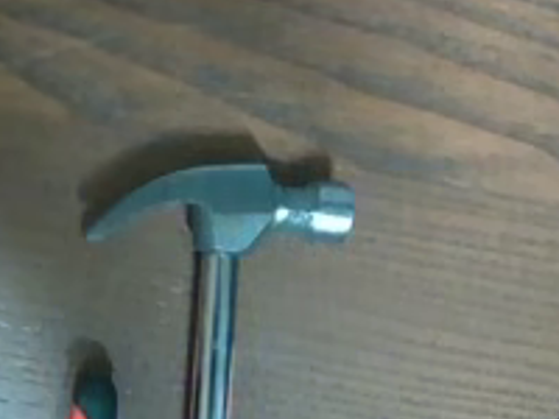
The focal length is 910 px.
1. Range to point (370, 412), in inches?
9.9 inches or so.
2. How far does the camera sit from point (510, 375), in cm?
26.4 centimeters or so.
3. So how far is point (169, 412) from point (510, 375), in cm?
9.3 centimeters
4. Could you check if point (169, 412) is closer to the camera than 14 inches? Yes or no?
Yes.
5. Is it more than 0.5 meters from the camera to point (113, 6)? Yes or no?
No.
